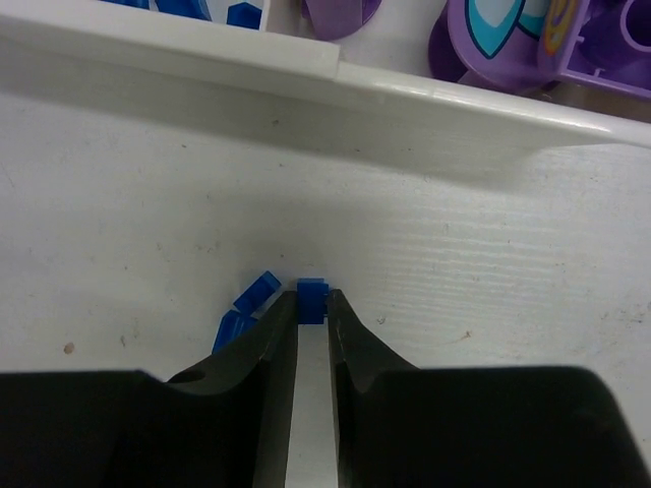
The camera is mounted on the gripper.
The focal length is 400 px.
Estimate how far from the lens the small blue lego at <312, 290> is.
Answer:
148 millimetres
